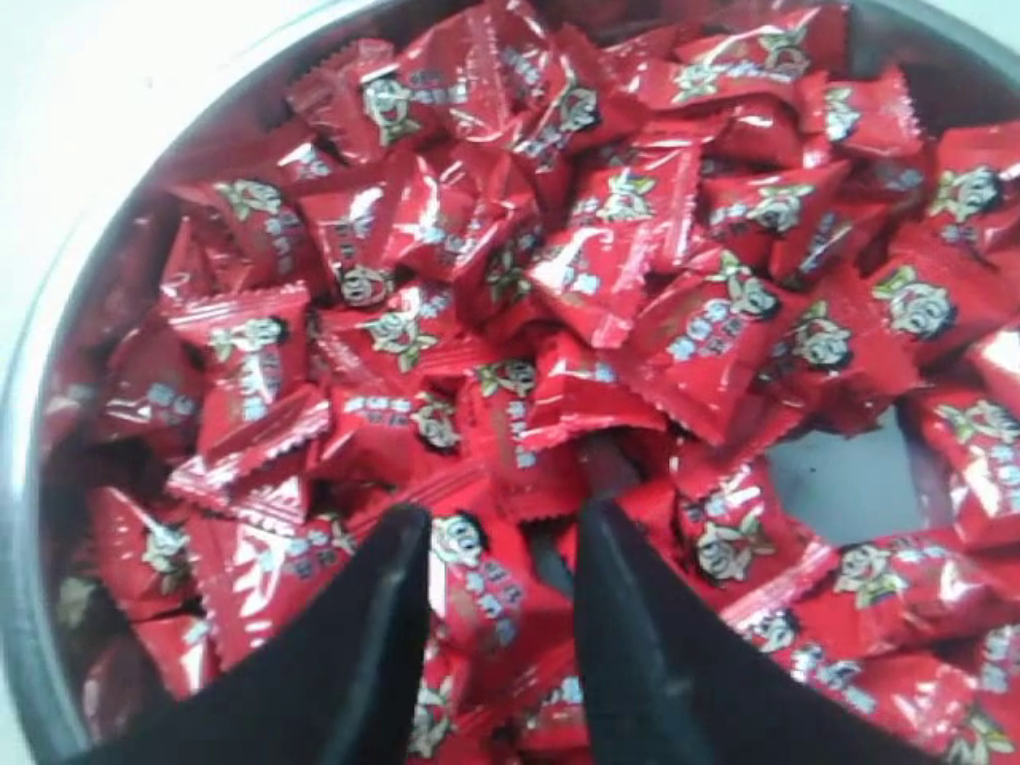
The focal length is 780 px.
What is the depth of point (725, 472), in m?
0.156
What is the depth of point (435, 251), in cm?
17.9
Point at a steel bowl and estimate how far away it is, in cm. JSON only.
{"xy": [965, 78], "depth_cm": 17.4}
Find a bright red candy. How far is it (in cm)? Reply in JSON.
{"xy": [695, 349], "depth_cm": 15.7}
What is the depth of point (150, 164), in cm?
18.2
